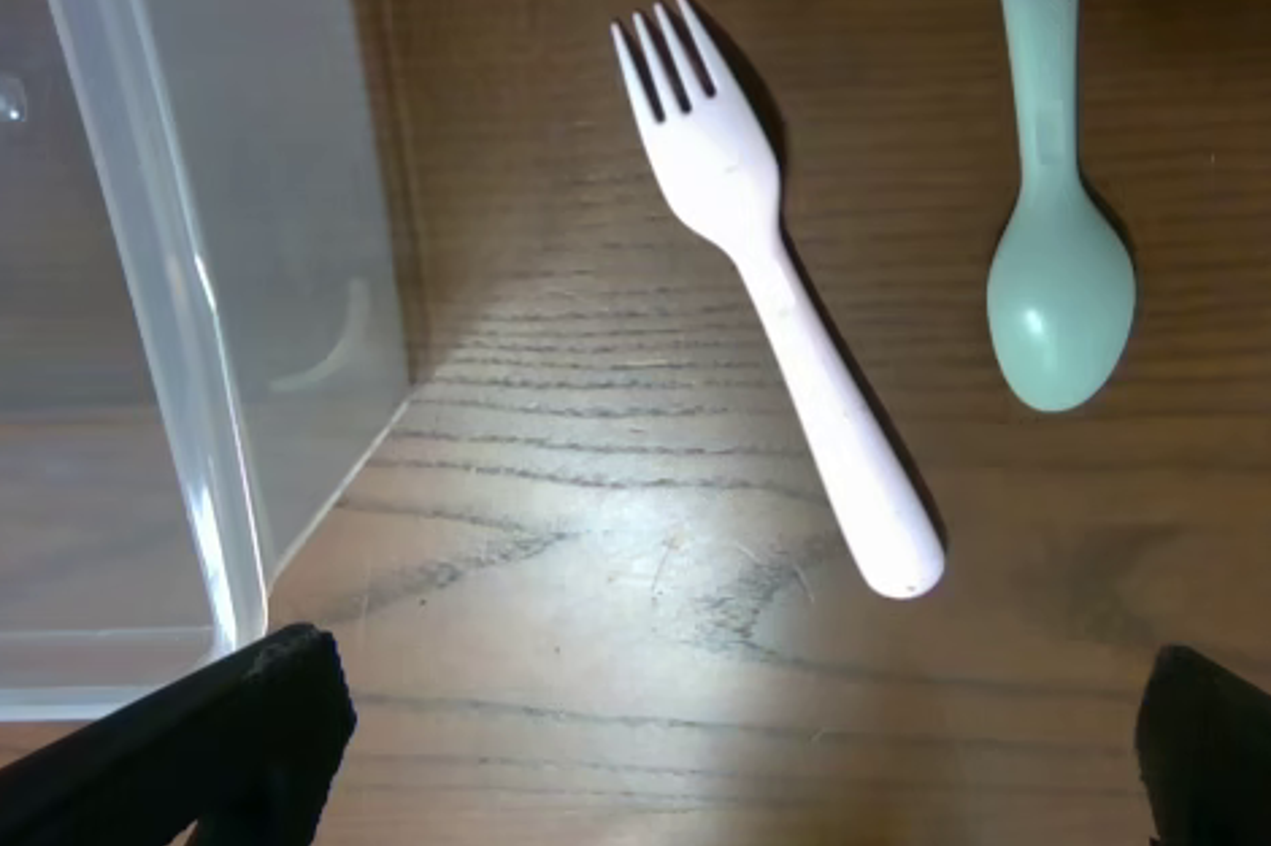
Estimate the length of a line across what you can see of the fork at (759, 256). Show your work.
Physical size ≈ 15.7 cm
Endpoints: (638, 14), (926, 589)
Size in the image = √((926 - 638)² + (589 - 14)²) = 643 px
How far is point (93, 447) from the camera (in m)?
0.229
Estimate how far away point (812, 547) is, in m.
0.235
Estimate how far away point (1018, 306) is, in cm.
20.2
